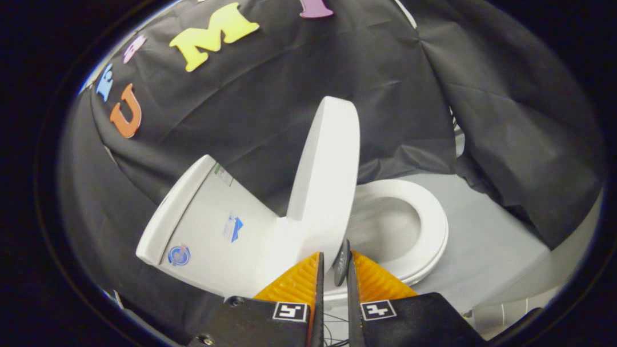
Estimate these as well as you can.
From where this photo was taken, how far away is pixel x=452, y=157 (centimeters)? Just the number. 78.9
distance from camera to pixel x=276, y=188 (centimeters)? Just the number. 113.2
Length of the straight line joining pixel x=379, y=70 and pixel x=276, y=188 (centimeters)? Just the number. 94.9
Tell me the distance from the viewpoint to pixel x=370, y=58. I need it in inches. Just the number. 25.7
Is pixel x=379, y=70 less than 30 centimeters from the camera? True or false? false
